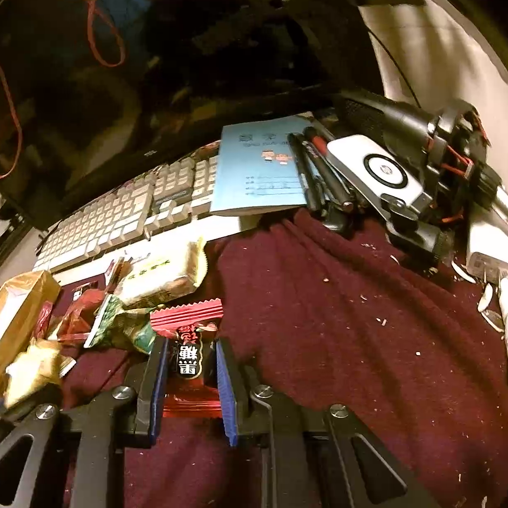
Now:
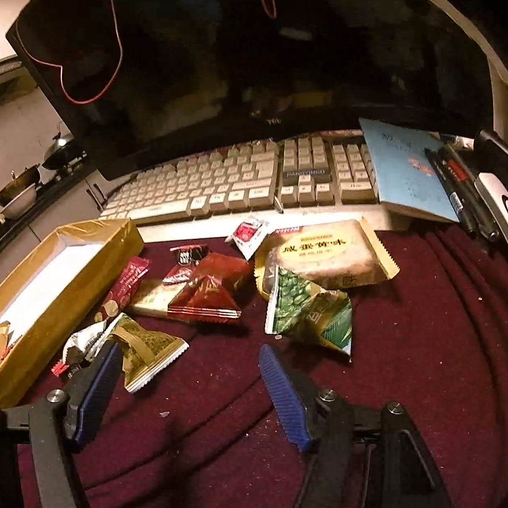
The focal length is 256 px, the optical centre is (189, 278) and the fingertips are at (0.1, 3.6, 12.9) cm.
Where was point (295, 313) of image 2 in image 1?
[104, 331]
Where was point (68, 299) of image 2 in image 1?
[10, 339]
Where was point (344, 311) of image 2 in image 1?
[148, 324]
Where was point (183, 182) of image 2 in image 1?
[85, 227]
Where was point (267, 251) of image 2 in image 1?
[117, 282]
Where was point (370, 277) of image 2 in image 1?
[186, 288]
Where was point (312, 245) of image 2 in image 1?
[146, 270]
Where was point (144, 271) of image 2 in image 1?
[49, 311]
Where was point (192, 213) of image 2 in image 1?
[89, 255]
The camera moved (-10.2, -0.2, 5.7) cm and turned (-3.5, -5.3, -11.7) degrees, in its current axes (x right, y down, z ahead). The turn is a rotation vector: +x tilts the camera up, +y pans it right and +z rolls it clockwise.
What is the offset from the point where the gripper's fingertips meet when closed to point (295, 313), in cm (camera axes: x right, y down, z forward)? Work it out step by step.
Match in image 1: (104, 331)
Lens distortion: too large to triangulate
Estimated depth ≈ 12.0 cm
Right of the camera ≈ 5.4 cm
Down from the camera ≈ 1.8 cm
Offset = (right, down, depth) − fingertips = (5.4, 1.8, 12.0) − (0.1, 3.6, 12.9) = (5.3, -1.8, -0.9) cm
Would closing now pinch that exact spot? no
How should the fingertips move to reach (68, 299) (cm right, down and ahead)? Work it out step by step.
Match in image 1: (10, 339)
Lens distortion: too large to triangulate
Estimated depth ≈ 23.1 cm
Right of the camera ≈ -11.9 cm
Down from the camera ≈ 2.1 cm
Offset = (right, down, depth) − fingertips = (-11.9, 2.1, 23.1) − (0.1, 3.6, 12.9) = (-12.0, -1.5, 10.2) cm
Would closing now pinch that exact spot? no
